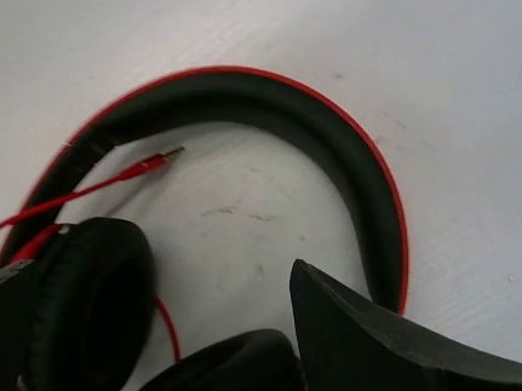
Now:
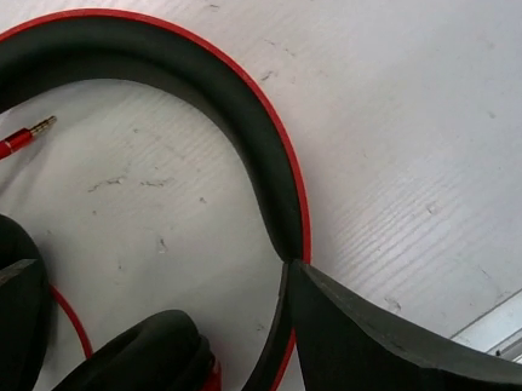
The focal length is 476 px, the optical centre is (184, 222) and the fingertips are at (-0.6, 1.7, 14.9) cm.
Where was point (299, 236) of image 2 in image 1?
[398, 283]
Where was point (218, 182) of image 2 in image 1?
[319, 225]
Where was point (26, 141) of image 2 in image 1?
[157, 164]
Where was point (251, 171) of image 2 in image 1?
[358, 220]
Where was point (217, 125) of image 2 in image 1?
[330, 176]
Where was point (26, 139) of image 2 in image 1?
[157, 163]
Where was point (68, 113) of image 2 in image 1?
[195, 146]
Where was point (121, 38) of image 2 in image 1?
[259, 93]
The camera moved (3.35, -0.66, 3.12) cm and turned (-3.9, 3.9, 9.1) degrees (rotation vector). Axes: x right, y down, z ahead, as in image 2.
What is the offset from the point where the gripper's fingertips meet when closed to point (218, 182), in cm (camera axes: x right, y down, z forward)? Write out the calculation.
In image 1: (319, 225)
Lens distortion: small
Corrected for the turn = (319, 225) rotated by (3.9, -3.9, -9.1) degrees = (281, 174)
Shift in x = 281 - 218 = 63 px
Pixels from centre = 281 - 184 = 97 px
Depth = (focal length × move right - pixels from centre × move ahead) / shift = (476 × 3.35 - 97 × 3.12) / 63 = (1594.6 - 302.64) / 63 = 1291.96 / 63 = 20.5 cm
Right of the camera = (x - centre x) × depth / focal length = (218 - 184) × 20.5 / 476 = 1.5 cm
Down from the camera = (y - centre y) × depth / focal length = (182 - 222) × 20.5 / 476 = -1.7 cm
From the fingertips = (right, down, depth) - fingertips = (1.5, -1.7, 20.5) - (-0.6, 1.7, 14.9) = (2.1, -3.4, 5.6) cm
Between the fingers? no
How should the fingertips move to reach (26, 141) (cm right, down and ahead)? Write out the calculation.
In image 1: (157, 164)
Lens distortion: small
Corrected for the turn = (157, 164) rotated by (3.9, -3.9, -9.1) degrees = (112, 138)
Shift in x = 112 - 26 = 86 px
Pixels from centre = 112 - 184 = -72 px
Depth = (focal length × move right - pixels from centre × move ahead) / shift = (476 × 3.35 - (-72) × 3.12) / 86 = (1594.6 - (-224.64)) / 86 = 1819.24 / 86 = 21.2 cm
Right of the camera = (x - centre x) × depth / focal length = (26 - 184) × 21.2 / 476 = -7.0 cm
Down from the camera = (y - centre y) × depth / focal length = (141 - 222) × 21.2 / 476 = -3.6 cm
From the fingertips = (right, down, depth) - fingertips = (-7.0, -3.6, 21.2) - (-0.6, 1.7, 14.9) = (-6.4, -5.3, 6.3) cm
Between the fingers? no
